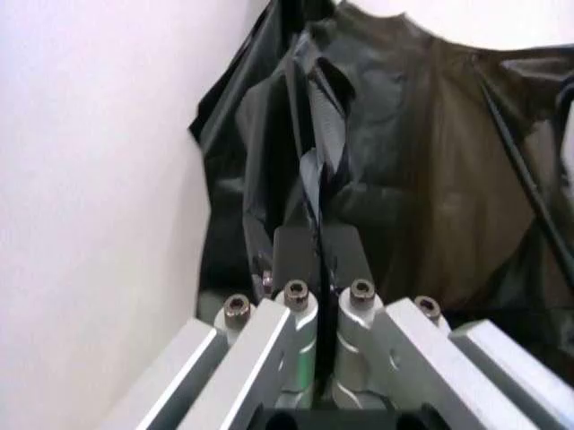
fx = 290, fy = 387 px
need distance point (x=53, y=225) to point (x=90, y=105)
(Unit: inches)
4.5 in
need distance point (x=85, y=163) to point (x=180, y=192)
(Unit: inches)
4.1 in
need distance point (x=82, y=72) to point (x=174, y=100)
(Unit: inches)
3.5 in
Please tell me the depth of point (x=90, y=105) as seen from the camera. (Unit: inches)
11.7 in
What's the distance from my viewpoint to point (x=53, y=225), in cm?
32.4 cm
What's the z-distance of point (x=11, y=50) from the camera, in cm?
25.8 cm
